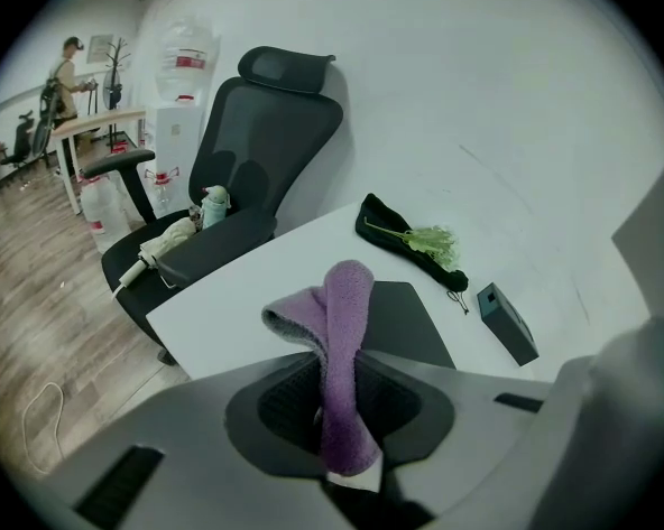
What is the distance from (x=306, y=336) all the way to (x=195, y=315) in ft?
0.38

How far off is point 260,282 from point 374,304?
14.5cm

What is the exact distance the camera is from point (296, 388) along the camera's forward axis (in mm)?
75

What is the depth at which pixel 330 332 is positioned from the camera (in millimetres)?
102

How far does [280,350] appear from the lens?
14.7 centimetres

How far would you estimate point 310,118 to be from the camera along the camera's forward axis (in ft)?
1.40

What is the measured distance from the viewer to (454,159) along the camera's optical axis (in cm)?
38.6

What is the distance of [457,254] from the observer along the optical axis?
0.36 meters

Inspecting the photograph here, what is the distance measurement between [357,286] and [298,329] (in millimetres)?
49

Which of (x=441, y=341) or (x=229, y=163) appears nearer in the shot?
(x=441, y=341)

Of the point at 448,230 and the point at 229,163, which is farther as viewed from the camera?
the point at 229,163

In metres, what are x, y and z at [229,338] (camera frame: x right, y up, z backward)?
(-0.094, -0.067, -0.134)

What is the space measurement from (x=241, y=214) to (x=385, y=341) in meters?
0.34

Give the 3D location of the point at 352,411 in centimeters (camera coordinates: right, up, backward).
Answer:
(1.3, -9.3, -8.6)

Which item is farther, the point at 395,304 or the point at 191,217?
the point at 191,217

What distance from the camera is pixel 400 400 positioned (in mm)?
60

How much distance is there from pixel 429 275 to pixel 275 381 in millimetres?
422

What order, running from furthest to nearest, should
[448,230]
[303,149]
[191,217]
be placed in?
[191,217]
[303,149]
[448,230]

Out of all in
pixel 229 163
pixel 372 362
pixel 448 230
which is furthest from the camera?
pixel 229 163

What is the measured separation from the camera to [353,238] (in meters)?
0.35

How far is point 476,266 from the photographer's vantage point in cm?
48.3

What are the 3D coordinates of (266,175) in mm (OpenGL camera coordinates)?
(-219, 301, -512)

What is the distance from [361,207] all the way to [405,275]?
23.9cm
